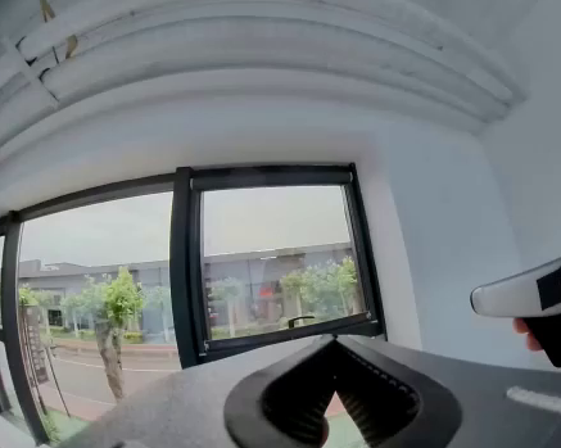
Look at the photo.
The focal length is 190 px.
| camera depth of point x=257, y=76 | 73 cm |
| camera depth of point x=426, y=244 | 63 cm |
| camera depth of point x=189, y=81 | 71 cm |
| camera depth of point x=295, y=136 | 83 cm |
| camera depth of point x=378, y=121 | 82 cm |
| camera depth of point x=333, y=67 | 69 cm |
